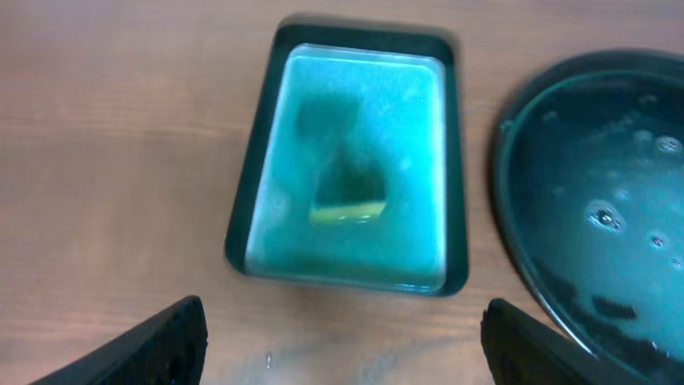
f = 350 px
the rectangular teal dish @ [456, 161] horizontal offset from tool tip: 10.8 centimeters to the right
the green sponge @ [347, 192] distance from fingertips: 20.1 centimeters
